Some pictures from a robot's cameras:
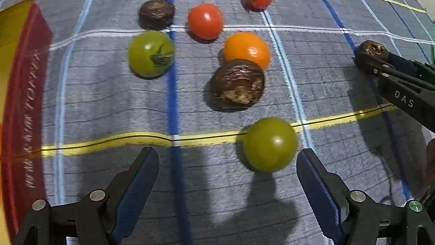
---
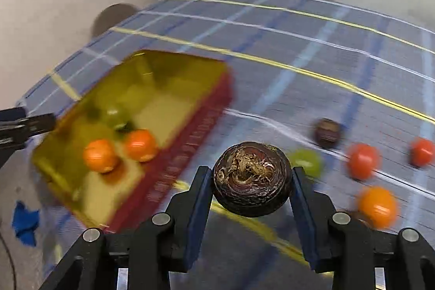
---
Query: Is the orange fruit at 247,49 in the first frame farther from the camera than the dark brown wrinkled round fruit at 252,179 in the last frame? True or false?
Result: true
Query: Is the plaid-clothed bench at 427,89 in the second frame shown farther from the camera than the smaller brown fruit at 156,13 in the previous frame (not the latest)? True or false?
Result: true
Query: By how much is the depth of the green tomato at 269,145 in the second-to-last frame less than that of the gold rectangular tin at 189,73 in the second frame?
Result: 200 mm
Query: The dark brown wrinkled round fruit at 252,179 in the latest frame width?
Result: 36 mm
